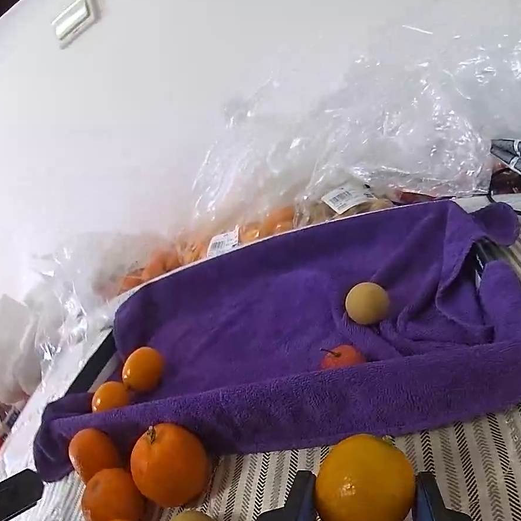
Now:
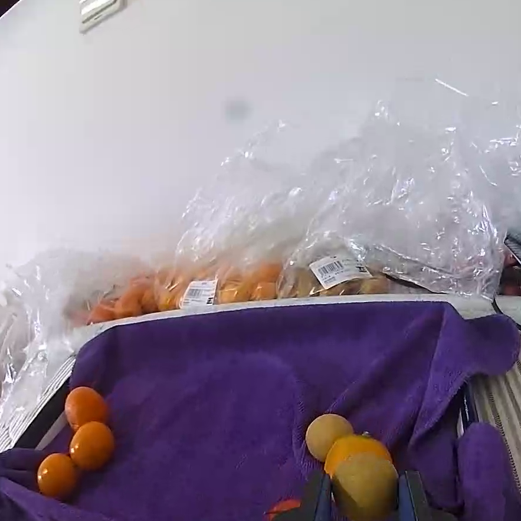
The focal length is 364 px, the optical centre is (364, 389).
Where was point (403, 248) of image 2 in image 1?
[403, 167]
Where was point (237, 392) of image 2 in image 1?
[275, 301]
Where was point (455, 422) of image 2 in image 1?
[472, 276]
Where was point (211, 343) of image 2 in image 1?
[243, 273]
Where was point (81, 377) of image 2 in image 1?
[123, 328]
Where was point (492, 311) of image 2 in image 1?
[489, 203]
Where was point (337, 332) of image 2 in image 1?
[357, 240]
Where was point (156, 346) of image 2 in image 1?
[190, 289]
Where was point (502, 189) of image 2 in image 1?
[477, 101]
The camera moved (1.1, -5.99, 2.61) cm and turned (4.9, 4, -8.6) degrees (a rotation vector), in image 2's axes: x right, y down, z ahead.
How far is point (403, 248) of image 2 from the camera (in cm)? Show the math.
In image 1: (403, 167)
Lens distortion: too large to triangulate
Estimated depth ≈ 30.0 cm
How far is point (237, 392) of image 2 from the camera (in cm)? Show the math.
In image 1: (275, 301)
Lens distortion: too large to triangulate
Estimated depth ≈ 25.3 cm
